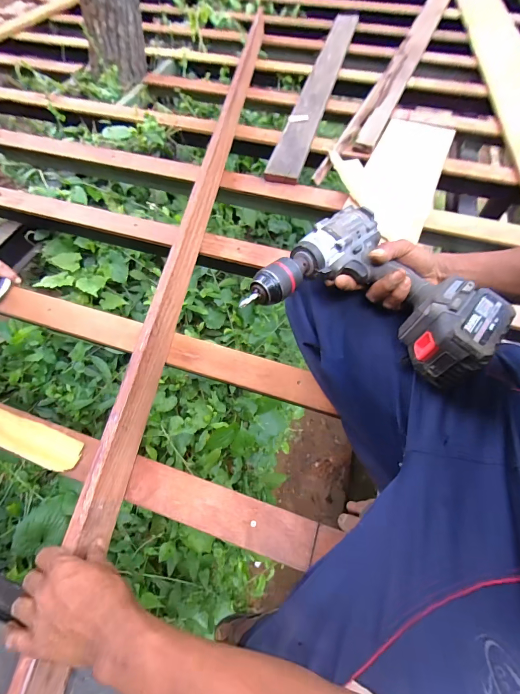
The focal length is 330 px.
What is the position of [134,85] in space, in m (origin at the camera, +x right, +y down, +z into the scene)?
(-0.451, -0.933, 1.190)

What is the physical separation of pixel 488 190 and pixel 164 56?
131.0cm

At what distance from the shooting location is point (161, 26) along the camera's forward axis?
1.447m

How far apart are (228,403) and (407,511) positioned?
2.484 ft

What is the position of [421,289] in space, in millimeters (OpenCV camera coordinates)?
(200, -71, 409)

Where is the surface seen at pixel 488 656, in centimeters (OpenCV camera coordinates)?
(21.2, 28.7, 29.8)

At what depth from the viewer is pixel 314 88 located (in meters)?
1.077

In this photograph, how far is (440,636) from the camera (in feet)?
1.025

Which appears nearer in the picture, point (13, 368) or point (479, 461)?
point (479, 461)

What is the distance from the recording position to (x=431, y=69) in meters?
1.197

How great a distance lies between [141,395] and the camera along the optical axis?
1.666 ft

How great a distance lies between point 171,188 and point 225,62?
696 mm

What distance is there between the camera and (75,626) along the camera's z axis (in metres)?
0.303

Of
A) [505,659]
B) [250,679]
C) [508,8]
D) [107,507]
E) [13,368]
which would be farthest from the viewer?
[508,8]

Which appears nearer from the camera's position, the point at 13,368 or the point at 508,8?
the point at 13,368

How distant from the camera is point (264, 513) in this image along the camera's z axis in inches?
18.51

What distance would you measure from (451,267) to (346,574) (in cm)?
40.4

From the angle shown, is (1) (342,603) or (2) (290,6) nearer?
(1) (342,603)

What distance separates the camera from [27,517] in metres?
0.714

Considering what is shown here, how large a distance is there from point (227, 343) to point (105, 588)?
0.780 m

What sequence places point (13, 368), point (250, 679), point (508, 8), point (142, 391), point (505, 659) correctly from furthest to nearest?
point (508, 8) > point (13, 368) > point (142, 391) > point (505, 659) > point (250, 679)

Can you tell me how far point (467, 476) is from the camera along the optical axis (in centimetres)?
37.1

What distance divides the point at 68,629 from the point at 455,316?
0.498 metres
